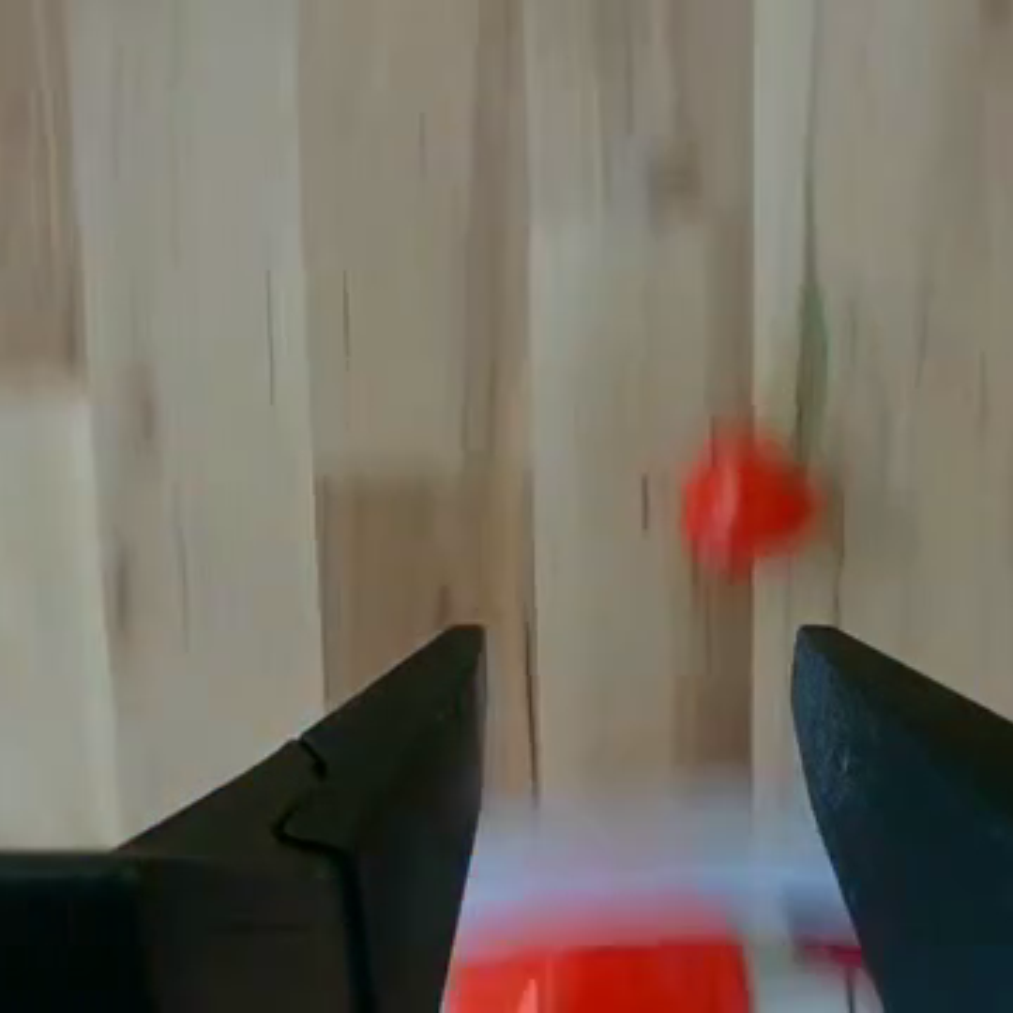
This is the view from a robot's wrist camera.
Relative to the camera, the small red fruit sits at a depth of 0.18 m.
